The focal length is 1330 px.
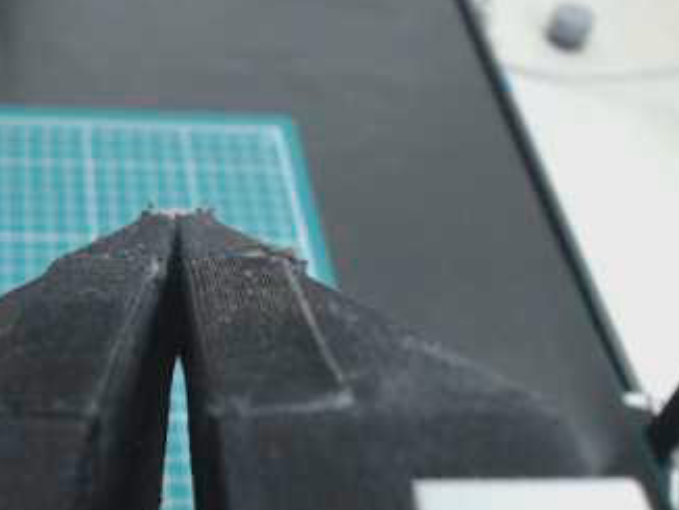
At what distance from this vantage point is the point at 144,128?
0.65m

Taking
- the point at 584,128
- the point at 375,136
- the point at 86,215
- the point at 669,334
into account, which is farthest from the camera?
the point at 584,128

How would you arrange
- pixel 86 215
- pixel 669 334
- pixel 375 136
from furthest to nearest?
pixel 669 334 → pixel 375 136 → pixel 86 215

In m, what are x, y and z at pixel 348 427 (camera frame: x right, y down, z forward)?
(0.000, 0.010, 0.075)

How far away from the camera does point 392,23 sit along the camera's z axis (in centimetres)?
75.4

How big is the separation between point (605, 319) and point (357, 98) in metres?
0.17

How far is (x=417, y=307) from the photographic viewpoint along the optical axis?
0.60 metres

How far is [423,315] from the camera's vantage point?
1.972 feet

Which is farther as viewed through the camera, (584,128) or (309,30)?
(584,128)

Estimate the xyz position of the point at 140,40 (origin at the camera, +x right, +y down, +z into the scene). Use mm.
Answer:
(-105, -114, 696)

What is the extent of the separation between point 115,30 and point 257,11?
84 mm

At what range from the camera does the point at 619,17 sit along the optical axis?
2018 mm

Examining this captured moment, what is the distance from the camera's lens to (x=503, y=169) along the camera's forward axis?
0.68 metres

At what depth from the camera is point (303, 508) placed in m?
0.07

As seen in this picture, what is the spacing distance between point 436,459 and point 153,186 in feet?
1.83

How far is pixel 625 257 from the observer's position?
1.65 meters

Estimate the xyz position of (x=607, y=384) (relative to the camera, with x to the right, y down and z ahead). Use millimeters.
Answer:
(116, 56, 597)

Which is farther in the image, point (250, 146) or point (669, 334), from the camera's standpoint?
point (669, 334)

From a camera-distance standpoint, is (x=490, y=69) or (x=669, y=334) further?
(x=669, y=334)

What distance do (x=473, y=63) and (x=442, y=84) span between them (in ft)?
0.10

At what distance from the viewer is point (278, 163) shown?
65.1 centimetres

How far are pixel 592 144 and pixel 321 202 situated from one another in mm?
1205

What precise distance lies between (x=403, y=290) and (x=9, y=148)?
0.644 feet
